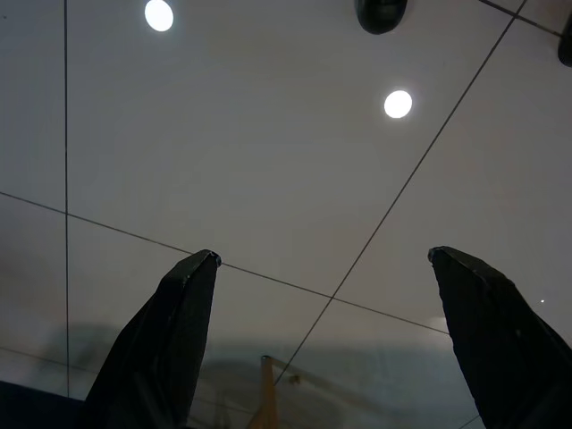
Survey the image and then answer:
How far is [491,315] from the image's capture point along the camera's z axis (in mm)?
79

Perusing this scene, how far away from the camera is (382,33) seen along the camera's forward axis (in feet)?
1.675

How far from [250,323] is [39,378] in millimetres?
655

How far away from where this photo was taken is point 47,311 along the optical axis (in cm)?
86.7

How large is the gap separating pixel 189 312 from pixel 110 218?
0.740 meters

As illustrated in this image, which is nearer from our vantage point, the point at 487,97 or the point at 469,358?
the point at 469,358

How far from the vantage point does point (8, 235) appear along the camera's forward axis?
0.779 metres

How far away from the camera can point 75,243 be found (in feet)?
2.553

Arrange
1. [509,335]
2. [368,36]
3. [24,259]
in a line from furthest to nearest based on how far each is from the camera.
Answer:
1. [24,259]
2. [368,36]
3. [509,335]

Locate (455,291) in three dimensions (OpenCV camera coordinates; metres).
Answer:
(0.044, 0.021, 0.096)

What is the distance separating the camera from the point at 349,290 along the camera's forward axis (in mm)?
806

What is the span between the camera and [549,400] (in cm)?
6.7

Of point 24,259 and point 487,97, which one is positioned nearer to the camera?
point 487,97

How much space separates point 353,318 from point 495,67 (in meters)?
0.576

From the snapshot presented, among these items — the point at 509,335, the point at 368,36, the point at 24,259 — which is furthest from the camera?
the point at 24,259

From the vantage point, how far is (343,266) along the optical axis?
2.526ft

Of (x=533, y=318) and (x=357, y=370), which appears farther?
(x=357, y=370)

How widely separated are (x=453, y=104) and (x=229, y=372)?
823 mm

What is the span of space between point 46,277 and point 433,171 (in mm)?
857

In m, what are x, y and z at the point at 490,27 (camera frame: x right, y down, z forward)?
(0.290, -0.269, 0.522)

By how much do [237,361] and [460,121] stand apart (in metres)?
0.757

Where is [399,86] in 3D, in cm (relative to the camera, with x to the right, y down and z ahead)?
(17.1, -19.9, 56.6)

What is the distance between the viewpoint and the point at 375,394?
1.000 metres
